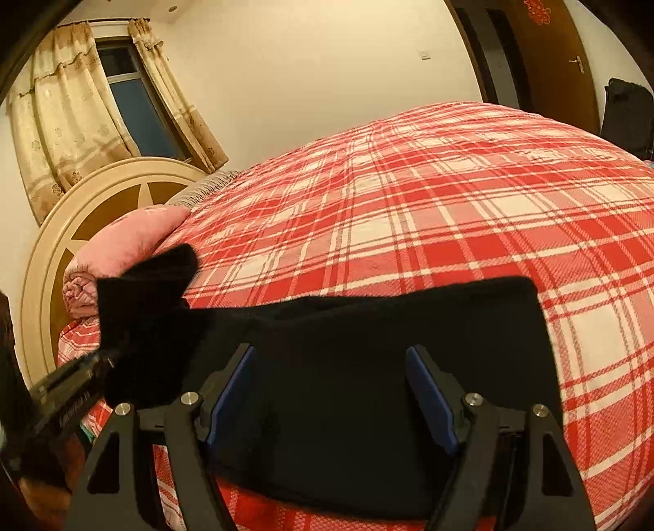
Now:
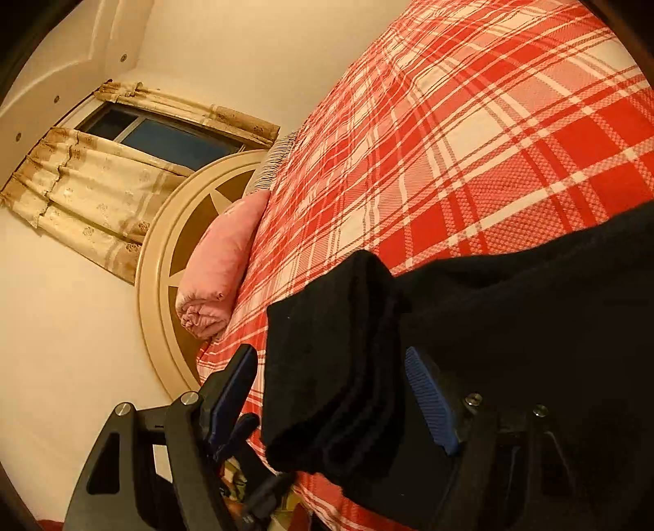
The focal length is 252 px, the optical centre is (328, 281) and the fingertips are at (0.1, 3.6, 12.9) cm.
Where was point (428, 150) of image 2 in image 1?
[335, 231]
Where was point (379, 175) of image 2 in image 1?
[290, 237]
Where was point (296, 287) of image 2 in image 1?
[186, 296]
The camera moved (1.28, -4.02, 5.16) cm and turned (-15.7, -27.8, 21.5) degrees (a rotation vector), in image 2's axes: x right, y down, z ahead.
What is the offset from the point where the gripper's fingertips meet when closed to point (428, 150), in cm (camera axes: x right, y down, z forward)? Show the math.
Match in image 1: (335, 231)
Lens distortion: too large to triangulate
Depth ≈ 18.3 cm
Right of the camera ≈ 8.5 cm
Down from the camera ≈ -11.3 cm
Offset = (right, down, depth) - fingertips = (8.5, -11.3, 18.3) - (0.1, 3.6, 12.9) = (8.4, -14.9, 5.4) cm
Between the fingers? no
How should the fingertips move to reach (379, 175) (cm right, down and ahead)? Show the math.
Match in image 1: (290, 237)
Lens distortion: too large to triangulate
Depth ≈ 25.5 cm
Right of the camera ≈ 5.5 cm
Down from the camera ≈ -11.6 cm
Offset = (right, down, depth) - fingertips = (5.5, -11.6, 25.5) - (0.1, 3.6, 12.9) = (5.4, -15.2, 12.6) cm
Between the fingers? no
